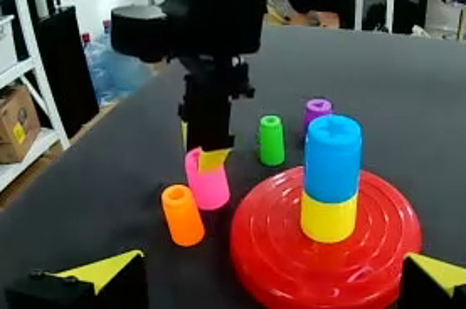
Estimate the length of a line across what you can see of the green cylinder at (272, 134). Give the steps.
Real size: about 5.7 cm
Edge pixels: (272, 116), (272, 165)
Size in pixels = 165 - 116 = 49 px
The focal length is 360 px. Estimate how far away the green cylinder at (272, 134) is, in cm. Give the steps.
Distance = focal length * real size / size in pixels = 360 * 5.7 / 49 = 41.9 cm
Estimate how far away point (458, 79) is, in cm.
60.0
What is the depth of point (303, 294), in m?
0.241
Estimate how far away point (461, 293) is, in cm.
6.7
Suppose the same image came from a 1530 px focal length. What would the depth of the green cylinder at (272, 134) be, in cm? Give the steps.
Distance = focal length * real size / size in pixels = 1530 * 5.7 / 49 = 178.0 cm
